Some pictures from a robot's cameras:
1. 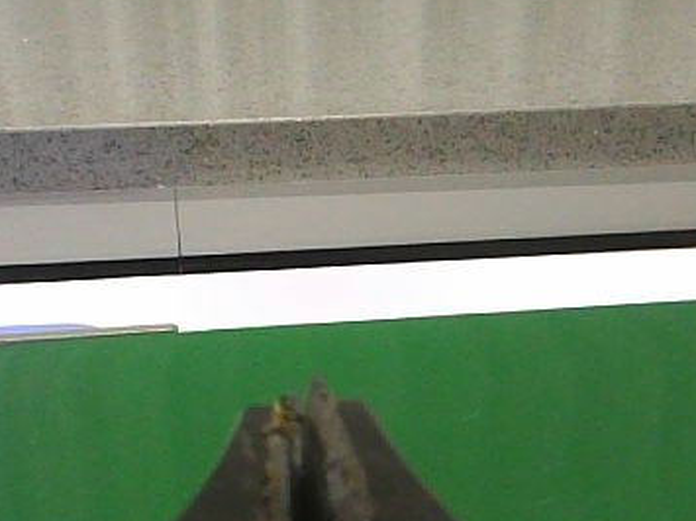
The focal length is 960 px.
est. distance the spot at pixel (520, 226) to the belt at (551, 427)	283mm
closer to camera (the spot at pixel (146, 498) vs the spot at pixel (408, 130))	the spot at pixel (146, 498)
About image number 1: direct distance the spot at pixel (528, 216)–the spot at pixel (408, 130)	100mm
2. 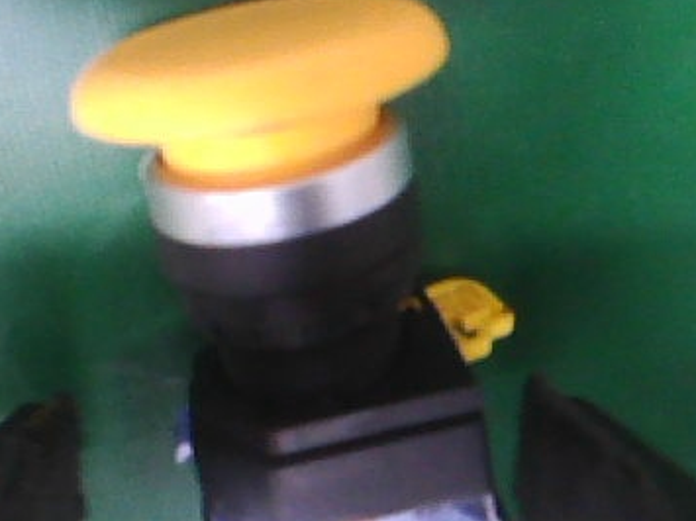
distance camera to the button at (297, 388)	104mm
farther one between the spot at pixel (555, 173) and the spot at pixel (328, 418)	the spot at pixel (555, 173)
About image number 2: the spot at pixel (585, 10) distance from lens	119mm
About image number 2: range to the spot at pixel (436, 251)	130mm
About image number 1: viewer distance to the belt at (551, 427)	324mm
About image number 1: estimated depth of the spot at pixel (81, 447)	314mm
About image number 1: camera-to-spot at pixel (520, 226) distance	594mm
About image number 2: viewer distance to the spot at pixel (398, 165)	104mm
